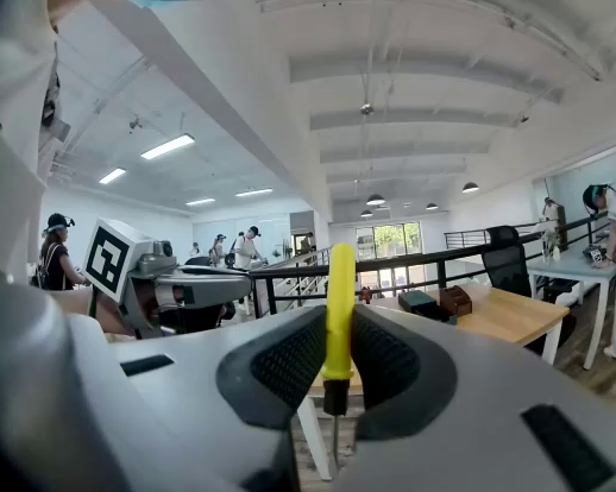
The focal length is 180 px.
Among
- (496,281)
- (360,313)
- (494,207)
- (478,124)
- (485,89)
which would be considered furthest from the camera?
(494,207)

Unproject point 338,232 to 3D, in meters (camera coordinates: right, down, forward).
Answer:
(1.153, -0.514, 6.785)

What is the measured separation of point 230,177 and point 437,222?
799.1 cm

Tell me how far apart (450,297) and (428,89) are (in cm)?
369.7

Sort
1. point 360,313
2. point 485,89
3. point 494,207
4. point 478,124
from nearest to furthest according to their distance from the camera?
point 360,313 → point 485,89 → point 478,124 → point 494,207

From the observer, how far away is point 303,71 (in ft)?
6.26

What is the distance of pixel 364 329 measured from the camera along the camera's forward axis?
0.10m

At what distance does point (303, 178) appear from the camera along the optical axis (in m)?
3.27

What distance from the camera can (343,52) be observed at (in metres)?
1.62

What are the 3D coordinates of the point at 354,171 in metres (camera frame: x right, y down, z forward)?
(1.569, -2.537, 5.625)

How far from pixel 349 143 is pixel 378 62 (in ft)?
8.59

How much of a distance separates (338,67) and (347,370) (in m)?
3.12

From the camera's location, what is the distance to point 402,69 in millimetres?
1588

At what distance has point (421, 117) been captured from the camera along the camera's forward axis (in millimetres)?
2777

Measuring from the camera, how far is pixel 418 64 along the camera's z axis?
1.49 metres

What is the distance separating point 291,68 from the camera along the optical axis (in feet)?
6.26

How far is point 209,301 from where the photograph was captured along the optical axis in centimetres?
19.6

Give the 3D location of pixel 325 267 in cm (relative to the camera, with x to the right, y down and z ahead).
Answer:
(13.4, 17.6, 142.2)

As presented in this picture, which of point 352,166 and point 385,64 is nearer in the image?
point 385,64

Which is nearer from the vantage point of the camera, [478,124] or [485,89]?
[485,89]

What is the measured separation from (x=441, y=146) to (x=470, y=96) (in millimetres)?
2087

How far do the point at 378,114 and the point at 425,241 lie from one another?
17.216 ft

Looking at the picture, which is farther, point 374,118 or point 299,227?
point 299,227
